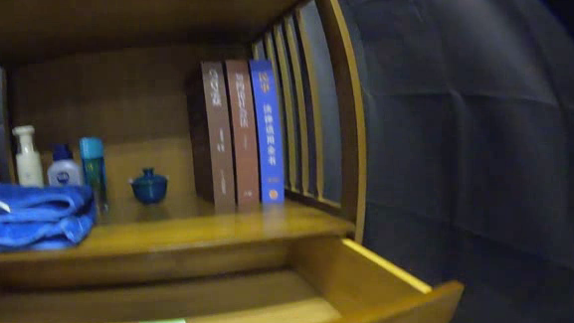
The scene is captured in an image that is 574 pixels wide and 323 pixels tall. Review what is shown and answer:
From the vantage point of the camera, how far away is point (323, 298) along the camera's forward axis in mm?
410

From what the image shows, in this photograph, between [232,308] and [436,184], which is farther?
[436,184]

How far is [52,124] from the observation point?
536 millimetres

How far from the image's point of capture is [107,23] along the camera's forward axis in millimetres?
446

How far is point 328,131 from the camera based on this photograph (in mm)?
993

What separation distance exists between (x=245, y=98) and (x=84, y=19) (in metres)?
0.301

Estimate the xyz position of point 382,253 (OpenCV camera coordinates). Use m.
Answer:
(0.331, 0.315, 1.004)

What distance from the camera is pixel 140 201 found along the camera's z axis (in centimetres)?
52.8

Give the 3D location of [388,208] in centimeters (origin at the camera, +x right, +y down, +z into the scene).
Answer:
(32.9, 14.7, 99.7)

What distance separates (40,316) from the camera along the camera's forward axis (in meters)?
0.279

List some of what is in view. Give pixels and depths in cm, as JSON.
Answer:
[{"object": "counter", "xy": [205, 233], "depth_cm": 36.4}]

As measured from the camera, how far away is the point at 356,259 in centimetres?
36.2

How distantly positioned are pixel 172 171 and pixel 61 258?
0.394m

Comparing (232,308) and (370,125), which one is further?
(370,125)

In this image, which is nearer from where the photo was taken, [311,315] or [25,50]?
[311,315]

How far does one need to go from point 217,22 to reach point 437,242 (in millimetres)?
827

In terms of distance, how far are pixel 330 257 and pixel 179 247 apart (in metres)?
0.202

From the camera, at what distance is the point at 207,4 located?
45.8 cm
